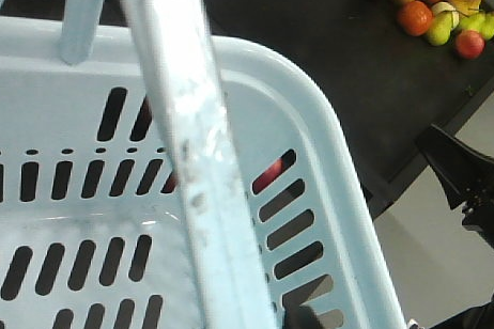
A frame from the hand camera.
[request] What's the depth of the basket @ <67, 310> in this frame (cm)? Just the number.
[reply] 30
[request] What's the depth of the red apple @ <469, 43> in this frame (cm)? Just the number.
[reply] 137
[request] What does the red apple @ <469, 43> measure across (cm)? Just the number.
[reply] 7
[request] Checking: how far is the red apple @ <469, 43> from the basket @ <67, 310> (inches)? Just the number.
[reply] 53
